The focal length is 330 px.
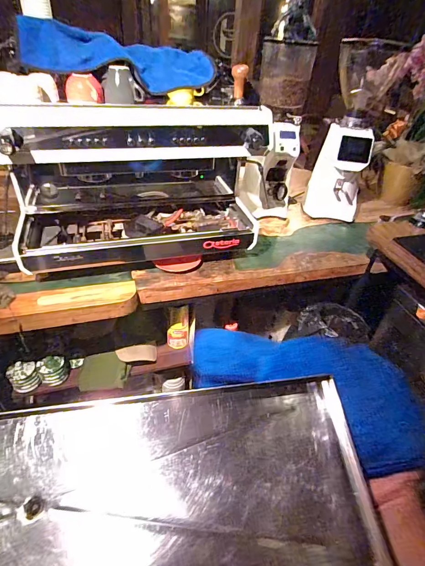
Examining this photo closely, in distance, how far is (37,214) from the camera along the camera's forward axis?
0.969 metres

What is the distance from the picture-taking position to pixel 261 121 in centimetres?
86.6

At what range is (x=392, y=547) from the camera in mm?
321

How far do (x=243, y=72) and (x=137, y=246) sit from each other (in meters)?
0.560

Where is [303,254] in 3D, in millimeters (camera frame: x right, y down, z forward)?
(310, -96, 1116)

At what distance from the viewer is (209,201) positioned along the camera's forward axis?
1248 millimetres

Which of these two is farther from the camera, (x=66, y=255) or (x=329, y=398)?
(x=66, y=255)

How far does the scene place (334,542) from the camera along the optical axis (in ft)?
1.073

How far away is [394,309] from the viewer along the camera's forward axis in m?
1.105

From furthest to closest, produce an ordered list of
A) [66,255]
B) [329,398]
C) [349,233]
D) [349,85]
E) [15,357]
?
[349,233]
[349,85]
[15,357]
[66,255]
[329,398]

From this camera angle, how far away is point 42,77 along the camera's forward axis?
30.59 inches

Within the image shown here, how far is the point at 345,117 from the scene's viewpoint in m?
1.202

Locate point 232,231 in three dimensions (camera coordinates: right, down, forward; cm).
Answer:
(6.2, -16.1, 102.6)

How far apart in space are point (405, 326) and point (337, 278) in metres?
0.274

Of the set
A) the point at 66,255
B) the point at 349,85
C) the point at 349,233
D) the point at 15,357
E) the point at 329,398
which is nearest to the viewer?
the point at 329,398

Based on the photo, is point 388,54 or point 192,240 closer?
point 192,240

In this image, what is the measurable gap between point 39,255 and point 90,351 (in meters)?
0.423

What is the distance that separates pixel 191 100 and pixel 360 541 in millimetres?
1012

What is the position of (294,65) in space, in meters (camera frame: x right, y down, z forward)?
(0.276, -0.735, 1.099)

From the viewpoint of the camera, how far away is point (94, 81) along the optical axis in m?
0.792

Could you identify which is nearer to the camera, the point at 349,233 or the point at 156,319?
the point at 156,319

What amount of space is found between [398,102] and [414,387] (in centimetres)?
117.4

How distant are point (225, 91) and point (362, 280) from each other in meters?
0.784
